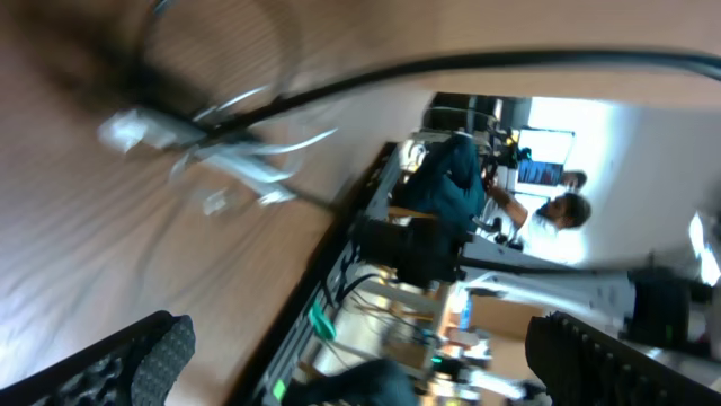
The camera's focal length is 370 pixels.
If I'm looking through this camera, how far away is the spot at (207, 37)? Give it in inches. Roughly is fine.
10 in
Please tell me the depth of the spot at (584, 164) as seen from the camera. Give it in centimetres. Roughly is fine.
274 cm
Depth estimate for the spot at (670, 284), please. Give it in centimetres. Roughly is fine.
40 cm
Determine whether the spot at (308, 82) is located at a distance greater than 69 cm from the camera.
nope
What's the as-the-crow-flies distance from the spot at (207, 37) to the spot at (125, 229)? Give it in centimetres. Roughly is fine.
14 cm
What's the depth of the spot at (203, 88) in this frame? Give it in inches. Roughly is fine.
10 in
